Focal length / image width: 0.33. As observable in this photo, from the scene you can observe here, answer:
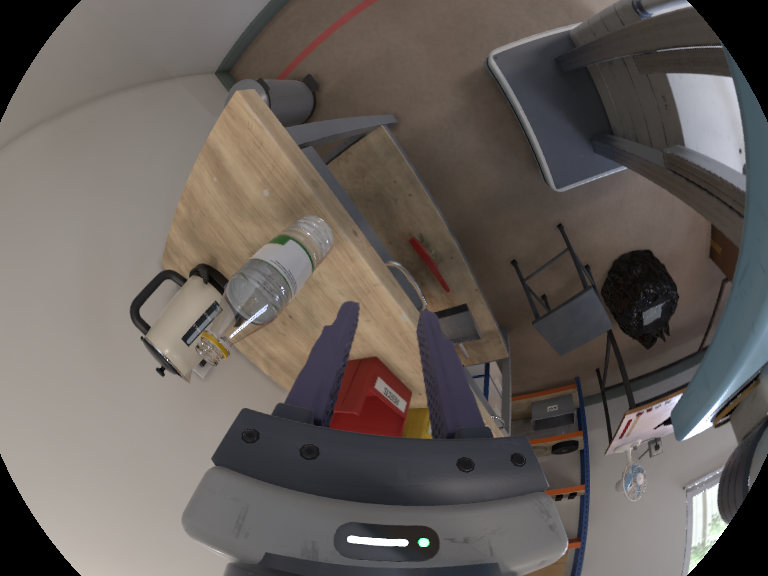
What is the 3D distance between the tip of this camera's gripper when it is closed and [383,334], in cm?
26.1

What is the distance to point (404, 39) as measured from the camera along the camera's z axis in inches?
26.27

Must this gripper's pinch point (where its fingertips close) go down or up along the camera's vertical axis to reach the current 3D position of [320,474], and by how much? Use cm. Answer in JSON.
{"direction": "down", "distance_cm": 2.0}

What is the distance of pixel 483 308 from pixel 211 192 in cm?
112.5

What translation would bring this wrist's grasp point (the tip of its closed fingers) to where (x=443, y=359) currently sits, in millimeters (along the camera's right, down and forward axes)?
(24, 13, -58)

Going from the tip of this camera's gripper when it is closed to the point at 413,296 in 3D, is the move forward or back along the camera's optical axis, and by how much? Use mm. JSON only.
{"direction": "forward", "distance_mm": 369}

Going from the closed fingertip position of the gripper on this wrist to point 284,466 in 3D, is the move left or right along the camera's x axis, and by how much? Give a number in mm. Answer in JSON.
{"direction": "left", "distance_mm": 25}

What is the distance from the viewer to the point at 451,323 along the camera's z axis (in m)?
1.236

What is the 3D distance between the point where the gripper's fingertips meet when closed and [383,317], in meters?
0.229

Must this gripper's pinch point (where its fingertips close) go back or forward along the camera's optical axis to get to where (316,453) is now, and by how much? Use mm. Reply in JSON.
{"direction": "back", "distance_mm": 120}

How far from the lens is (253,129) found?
247mm

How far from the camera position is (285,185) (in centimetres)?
29.1

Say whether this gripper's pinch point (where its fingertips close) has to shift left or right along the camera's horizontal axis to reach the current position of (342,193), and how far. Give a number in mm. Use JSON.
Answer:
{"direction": "left", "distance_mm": 79}

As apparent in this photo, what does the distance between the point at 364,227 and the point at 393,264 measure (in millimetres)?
91

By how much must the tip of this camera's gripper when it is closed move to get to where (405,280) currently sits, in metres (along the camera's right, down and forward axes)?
(0.042, -0.036, 0.361)

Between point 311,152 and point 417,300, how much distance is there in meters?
0.370

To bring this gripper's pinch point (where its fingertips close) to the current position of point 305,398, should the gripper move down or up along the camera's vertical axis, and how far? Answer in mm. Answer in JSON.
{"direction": "down", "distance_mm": 17}

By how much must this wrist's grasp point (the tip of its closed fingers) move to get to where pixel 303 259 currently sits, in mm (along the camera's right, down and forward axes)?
(-89, -50, 91)

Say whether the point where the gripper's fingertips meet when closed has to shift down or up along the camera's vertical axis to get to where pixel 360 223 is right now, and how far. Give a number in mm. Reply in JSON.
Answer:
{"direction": "up", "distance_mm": 139}

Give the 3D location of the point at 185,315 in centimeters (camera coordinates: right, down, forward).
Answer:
(-38.8, 5.4, 38.4)
